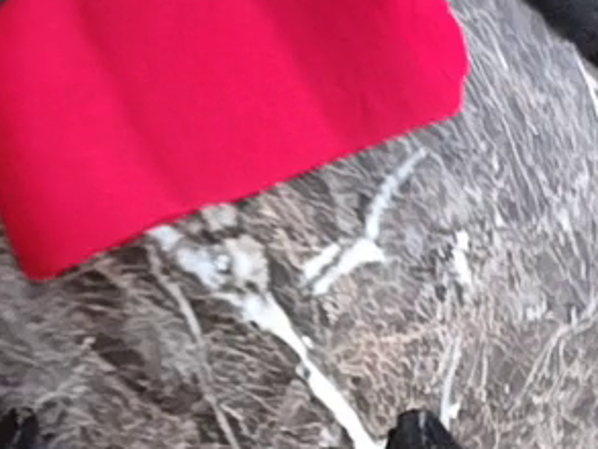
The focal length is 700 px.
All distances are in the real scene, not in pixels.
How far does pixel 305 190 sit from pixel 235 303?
0.038 m

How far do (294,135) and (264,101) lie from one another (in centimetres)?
1.2

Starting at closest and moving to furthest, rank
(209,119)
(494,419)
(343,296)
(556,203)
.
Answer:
(209,119) → (343,296) → (494,419) → (556,203)

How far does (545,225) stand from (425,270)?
8.2 centimetres

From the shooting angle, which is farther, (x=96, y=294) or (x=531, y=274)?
(x=531, y=274)

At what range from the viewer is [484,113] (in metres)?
0.251

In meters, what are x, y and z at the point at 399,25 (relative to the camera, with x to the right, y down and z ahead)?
(0.033, -0.062, 0.214)

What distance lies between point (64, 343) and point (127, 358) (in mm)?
14

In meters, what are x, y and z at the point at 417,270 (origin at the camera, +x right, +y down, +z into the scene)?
(0.035, 0.014, 0.206)

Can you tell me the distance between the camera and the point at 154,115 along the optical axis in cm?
15.0

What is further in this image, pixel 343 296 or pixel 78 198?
pixel 343 296

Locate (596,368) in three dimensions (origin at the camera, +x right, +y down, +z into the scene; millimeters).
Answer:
(126, 60, 273)

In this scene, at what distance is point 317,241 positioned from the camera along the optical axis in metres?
0.182

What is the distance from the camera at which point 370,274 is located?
192mm

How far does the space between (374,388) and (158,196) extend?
0.091 metres

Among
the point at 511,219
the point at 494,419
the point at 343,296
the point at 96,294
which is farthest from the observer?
the point at 511,219

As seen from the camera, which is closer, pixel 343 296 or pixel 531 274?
pixel 343 296

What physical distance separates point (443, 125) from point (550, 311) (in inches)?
3.31

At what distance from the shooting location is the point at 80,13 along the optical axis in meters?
0.123

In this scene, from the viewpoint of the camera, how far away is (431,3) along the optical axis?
0.751 feet

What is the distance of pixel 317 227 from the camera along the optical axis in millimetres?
183

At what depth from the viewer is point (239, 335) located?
0.160m

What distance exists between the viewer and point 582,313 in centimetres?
27.2
